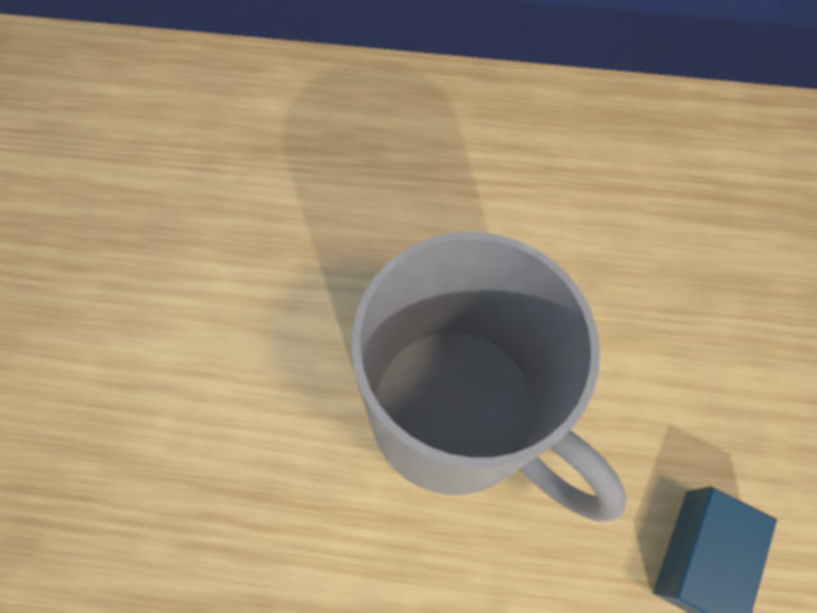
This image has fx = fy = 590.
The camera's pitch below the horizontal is 68°.
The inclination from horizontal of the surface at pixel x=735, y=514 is 0°.
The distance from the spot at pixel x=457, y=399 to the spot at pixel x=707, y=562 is 129 millimeters.
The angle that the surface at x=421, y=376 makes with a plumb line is 90°.
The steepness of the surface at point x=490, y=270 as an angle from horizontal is 90°.
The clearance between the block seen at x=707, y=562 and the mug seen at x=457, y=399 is 47 millimeters.
